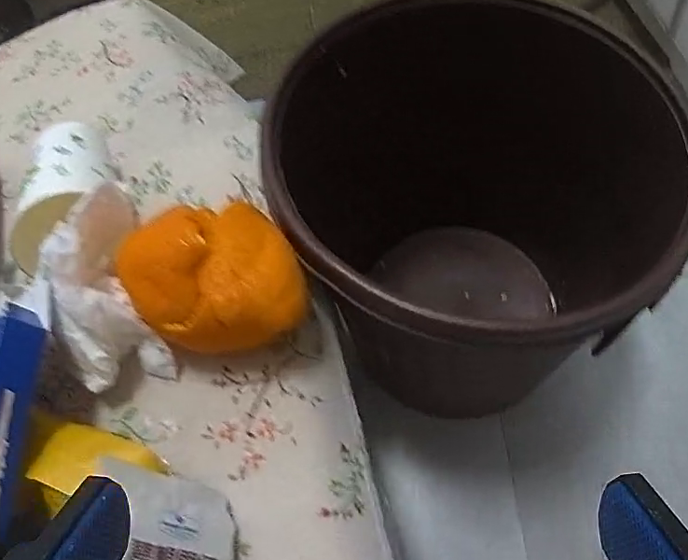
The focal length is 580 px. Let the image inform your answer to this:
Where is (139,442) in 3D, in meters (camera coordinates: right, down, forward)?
(-0.105, 0.081, 0.271)

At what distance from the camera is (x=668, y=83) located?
30.1cm

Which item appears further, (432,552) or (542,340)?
(432,552)

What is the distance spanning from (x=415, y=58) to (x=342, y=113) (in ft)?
0.223

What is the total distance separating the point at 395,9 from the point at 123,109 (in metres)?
0.202

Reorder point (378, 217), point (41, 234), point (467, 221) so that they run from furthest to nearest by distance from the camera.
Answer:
point (467, 221), point (378, 217), point (41, 234)

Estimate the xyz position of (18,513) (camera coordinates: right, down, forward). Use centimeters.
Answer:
(-15.0, 10.3, 21.5)

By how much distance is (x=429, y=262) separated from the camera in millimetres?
579

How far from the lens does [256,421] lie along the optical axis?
269mm

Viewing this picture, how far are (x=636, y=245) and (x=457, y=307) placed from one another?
0.745 ft

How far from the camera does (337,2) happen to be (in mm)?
796

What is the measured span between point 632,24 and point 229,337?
2.594 feet

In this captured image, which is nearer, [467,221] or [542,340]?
[542,340]

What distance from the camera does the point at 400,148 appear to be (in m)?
0.471

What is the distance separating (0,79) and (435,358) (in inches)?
17.17

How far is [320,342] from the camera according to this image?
0.963 ft

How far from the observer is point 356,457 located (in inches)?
10.65

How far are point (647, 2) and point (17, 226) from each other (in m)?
0.761

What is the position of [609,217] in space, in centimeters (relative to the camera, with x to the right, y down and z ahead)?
(20.3, -5.1, 40.7)

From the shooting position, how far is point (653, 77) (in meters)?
0.313

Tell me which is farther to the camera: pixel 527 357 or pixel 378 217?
pixel 378 217

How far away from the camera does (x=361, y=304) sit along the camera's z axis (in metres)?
0.268

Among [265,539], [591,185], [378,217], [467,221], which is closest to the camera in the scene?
[265,539]
